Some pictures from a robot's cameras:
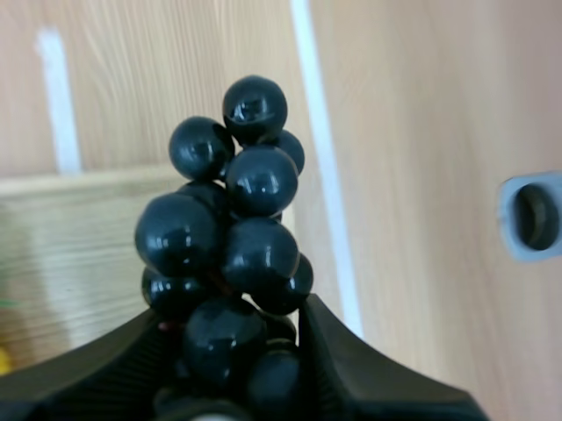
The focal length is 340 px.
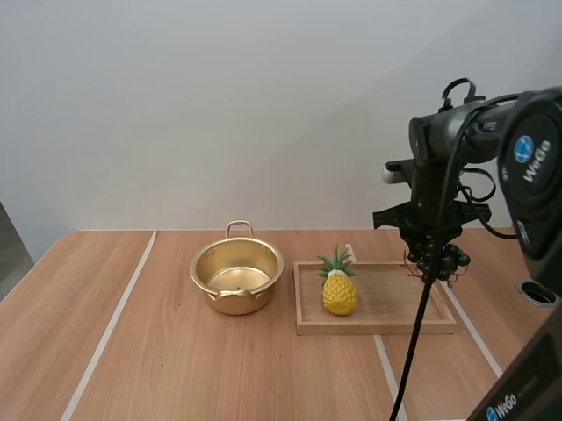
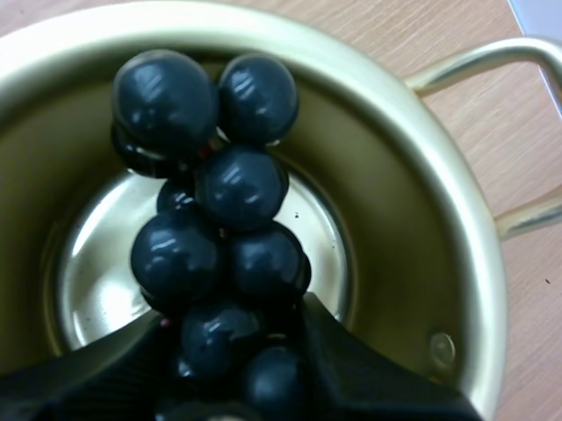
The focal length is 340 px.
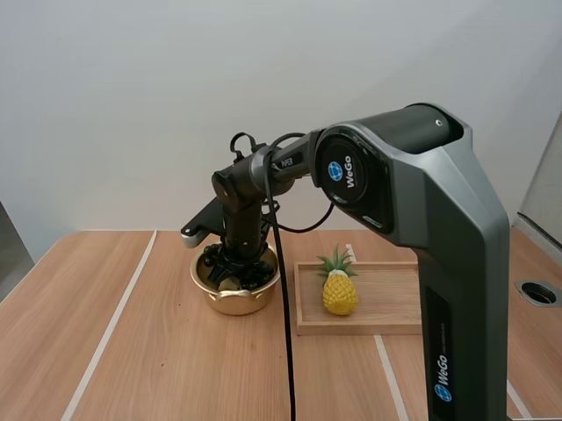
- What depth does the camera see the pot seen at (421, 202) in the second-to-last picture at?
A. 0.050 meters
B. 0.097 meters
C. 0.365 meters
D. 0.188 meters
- B. 0.097 meters
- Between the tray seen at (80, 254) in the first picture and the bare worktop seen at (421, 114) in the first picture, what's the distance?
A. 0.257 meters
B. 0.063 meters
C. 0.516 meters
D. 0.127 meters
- A. 0.257 meters
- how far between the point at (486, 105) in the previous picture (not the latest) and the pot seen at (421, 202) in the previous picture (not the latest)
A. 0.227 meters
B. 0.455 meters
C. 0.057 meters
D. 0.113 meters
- D. 0.113 meters
